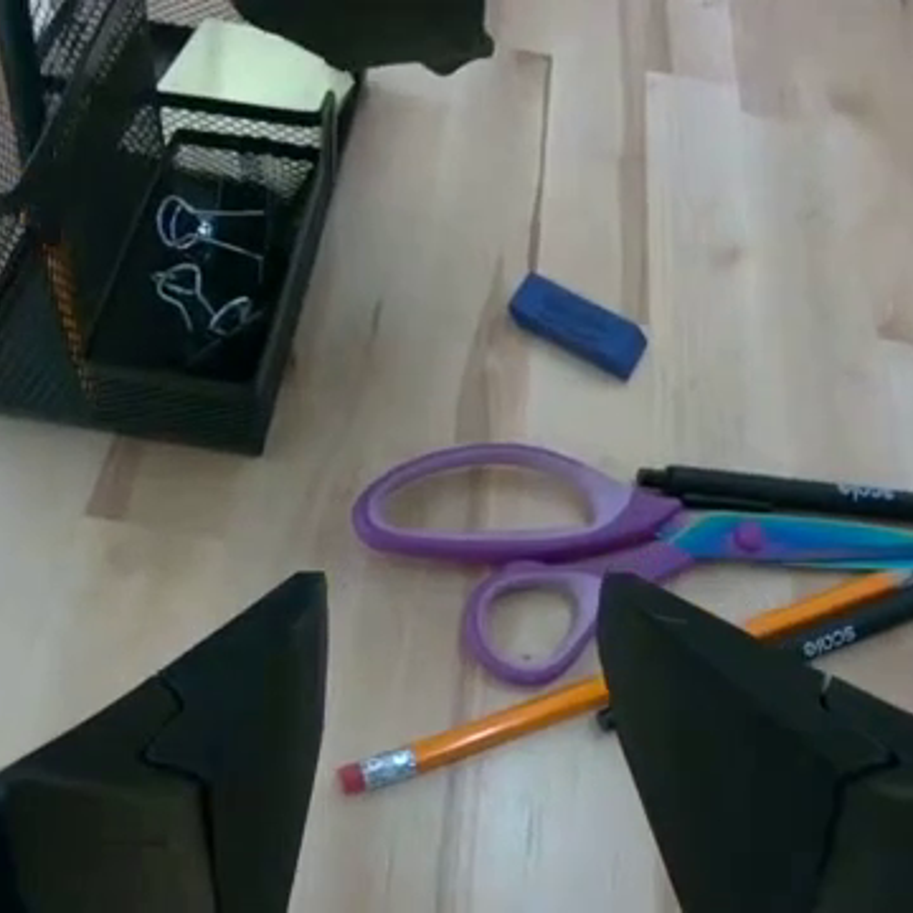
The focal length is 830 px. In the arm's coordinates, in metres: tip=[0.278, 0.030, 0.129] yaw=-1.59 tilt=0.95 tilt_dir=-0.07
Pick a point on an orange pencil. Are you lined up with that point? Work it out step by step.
Orange pencil: pixel (549, 718)
Spot straight below the gripper: (400, 807)
Offset right in the image ≈ 0.040 m
Offset up in the image ≈ 0.022 m
Image right, in the arm's axes = (cos(yaw), sin(yaw)) = (cos(-1.59), sin(-1.59)) = (-0.019, -1.000)
Image up, in the arm's axes = (-sin(yaw), cos(yaw)) = (1.000, -0.019)
Move = offset right × image right + offset up × image up = 0.040 × (-0.019, -1.000) + 0.022 × (1.000, -0.019) = (0.021, -0.040) m
New position = tip + move = (0.278, 0.030) + (0.021, -0.040) = (0.299, -0.010) m
Length of the move = √(0.021² + (-0.040)²) = 0.045 m
Lined up (within 0.02 m)? 0.045 ≥ 0.02, so no
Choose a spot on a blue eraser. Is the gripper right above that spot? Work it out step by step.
Blue eraser: pixel (576, 325)
Spot straight below the gripper: (400, 807)
Offset right in the image ≈ 0.060 m
Offset up in the image ≈ 0.155 m
Image right, in the arm's axes = (cos(yaw), sin(yaw)) = (cos(-1.59), sin(-1.59)) = (-0.019, -1.000)
Image up, in the arm's axes = (-sin(yaw), cos(yaw)) = (1.000, -0.019)
Move = offset right × image right + offset up × image up = 0.060 × (-0.019, -1.000) + 0.155 × (1.000, -0.019) = (0.154, -0.063) m
New position = tip + move = (0.278, 0.030) + (0.154, -0.063) = (0.432, -0.033) m
Length of the move = √(0.154² + (-0.063)²) = 0.166 m
Lined up (within 0.02 m)? 0.166 ≥ 0.02, so no
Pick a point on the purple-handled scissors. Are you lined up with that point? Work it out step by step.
Purple-handled scissors: pixel (551, 518)
Spot straight below the gripper: (400, 807)
Offset right in the image ≈ 0.046 m
Offset up in the image ≈ 0.083 m
Image right, in the arm's axes = (cos(yaw), sin(yaw)) = (cos(-1.59), sin(-1.59)) = (-0.019, -1.000)
Image up, in the arm's axes = (-sin(yaw), cos(yaw)) = (1.000, -0.019)
Move = offset right × image right + offset up × image up = 0.046 × (-0.019, -1.000) + 0.083 × (1.000, -0.019) = (0.082, -0.048) m
New position = tip + move = (0.278, 0.030) + (0.082, -0.048) = (0.360, -0.018) m
Length of the move = √(0.082² + (-0.048)²) = 0.095 m
Lined up (within 0.02 m)? 0.095 ≥ 0.02, so no
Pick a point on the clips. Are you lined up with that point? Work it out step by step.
Clips: pixel (204, 229)
Spot straight below the gripper: (400, 807)
Offset right in the image ≈ -0.068 m
Offset up in the image ≈ 0.178 m
Image right, in the arm's axes = (cos(yaw), sin(yaw)) = (cos(-1.59), sin(-1.59)) = (-0.019, -1.000)
Image up, in the arm's axes = (-sin(yaw), cos(yaw)) = (1.000, -0.019)
Move = offset right × image right + offset up × image up = -0.068 × (-0.019, -1.000) + 0.178 × (1.000, -0.019) = (0.179, 0.065) m
New position = tip + move = (0.278, 0.030) + (0.179, 0.065) = (0.457, 0.095) m
Length of the move = √(0.179² + 0.065²) = 0.190 m
Lined up (within 0.02 m)? 0.190 ≥ 0.02, so no
